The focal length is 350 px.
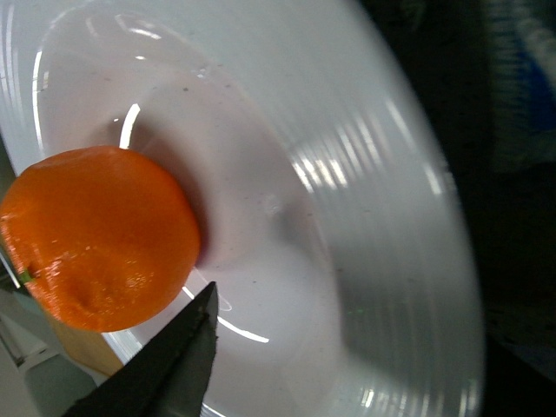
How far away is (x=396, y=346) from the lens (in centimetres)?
7.7

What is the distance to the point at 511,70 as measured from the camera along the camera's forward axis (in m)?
0.063

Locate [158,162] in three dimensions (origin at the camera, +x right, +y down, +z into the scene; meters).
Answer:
(-0.049, -0.020, 0.142)

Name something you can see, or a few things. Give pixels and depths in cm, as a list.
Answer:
- orange (100, 235): 11.5 cm
- plate (365, 217): 6.9 cm

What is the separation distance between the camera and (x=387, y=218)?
0.066m

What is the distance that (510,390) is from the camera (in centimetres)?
6.1

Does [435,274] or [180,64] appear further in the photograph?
[180,64]

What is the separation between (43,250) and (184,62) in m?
0.078

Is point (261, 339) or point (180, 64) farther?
point (261, 339)

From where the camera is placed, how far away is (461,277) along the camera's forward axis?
62 mm

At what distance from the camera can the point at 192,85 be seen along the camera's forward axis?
11.0 cm

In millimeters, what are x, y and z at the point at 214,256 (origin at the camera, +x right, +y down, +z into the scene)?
(-27, 19, 148)

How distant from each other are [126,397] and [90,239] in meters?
0.068

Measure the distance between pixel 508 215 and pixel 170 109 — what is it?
108mm

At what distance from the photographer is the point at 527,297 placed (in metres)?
0.085

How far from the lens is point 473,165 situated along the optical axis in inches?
3.03

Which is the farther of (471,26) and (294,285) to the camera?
(294,285)
